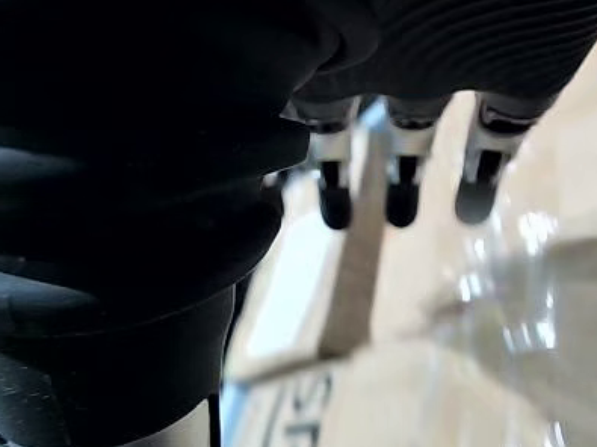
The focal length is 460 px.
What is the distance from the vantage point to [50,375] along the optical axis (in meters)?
0.07

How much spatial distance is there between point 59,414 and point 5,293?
25 mm

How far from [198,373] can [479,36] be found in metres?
0.07

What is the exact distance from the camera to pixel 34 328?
6.0cm

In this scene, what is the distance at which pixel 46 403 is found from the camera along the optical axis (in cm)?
7.1

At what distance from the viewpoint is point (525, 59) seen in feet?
0.26

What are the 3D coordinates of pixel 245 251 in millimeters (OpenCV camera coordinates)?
(-8, 4, 71)

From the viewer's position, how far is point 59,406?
2.80 inches

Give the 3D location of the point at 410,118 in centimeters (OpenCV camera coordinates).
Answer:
(3.2, -3.0, 13.0)

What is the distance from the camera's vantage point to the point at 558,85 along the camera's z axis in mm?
88

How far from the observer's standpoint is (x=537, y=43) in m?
0.07

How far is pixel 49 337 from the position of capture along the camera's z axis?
0.208 ft

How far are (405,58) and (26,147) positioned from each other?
60 millimetres

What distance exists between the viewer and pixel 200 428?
0.09 meters

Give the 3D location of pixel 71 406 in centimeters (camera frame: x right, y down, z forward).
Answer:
(-3.5, 2.9, 7.2)

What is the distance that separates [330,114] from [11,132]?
8.5 cm
